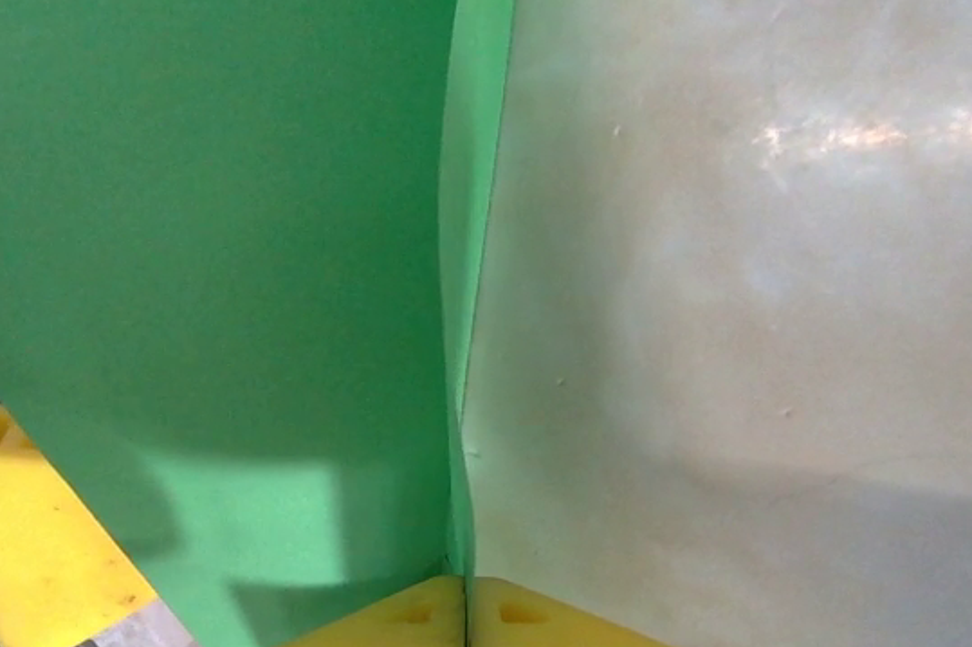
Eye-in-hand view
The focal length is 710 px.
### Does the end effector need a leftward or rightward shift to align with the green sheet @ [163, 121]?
left

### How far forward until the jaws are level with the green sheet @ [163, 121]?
1.7in

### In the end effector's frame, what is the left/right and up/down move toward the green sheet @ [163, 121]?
left by 1.8in and up by 2.2in

